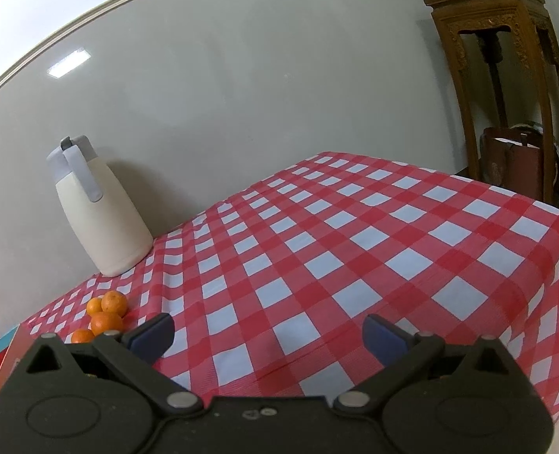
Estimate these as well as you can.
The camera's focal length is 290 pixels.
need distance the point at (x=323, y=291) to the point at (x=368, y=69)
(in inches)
The point at (x=323, y=291) and the point at (x=368, y=69) are 26 in apart.
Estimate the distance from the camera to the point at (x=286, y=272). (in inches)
From where the picture was taken, the point at (x=286, y=272) is about 12 in away.
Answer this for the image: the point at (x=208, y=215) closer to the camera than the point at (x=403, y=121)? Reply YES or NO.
YES.
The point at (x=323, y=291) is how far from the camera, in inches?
Judging by eye, the point at (x=323, y=291) is 10 in from the camera.
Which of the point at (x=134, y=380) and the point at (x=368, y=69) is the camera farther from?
Looking at the point at (x=134, y=380) and the point at (x=368, y=69), the one further back is the point at (x=368, y=69).
